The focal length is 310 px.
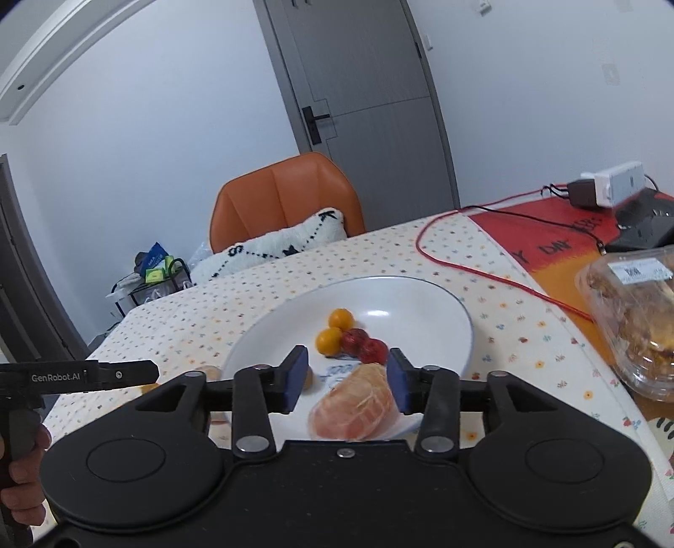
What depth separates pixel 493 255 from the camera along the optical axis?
0.36m

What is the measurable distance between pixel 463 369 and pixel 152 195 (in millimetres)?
2193

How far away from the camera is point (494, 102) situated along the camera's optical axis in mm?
1033

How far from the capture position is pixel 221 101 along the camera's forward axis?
1.57m

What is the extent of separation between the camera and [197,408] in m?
0.07

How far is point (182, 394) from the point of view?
73mm

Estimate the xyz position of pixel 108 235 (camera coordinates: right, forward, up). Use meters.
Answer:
(-1.785, 1.853, 0.324)

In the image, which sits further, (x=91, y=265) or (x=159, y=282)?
(x=91, y=265)

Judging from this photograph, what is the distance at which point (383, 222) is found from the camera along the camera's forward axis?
6.421ft

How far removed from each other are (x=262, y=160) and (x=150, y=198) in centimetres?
83.9

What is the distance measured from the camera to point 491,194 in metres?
1.39

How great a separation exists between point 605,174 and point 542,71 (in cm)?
61.0

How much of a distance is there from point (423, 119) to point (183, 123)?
1477 millimetres

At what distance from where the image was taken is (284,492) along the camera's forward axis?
44mm

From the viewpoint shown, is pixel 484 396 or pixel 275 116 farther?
pixel 275 116

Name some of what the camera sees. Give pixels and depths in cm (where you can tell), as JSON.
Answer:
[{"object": "peeled segment", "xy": [354, 409]}, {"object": "plate", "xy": [421, 295], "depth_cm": 28.1}]

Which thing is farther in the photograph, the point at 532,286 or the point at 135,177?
the point at 135,177

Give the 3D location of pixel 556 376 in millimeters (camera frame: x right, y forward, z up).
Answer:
(154, 184, -72)
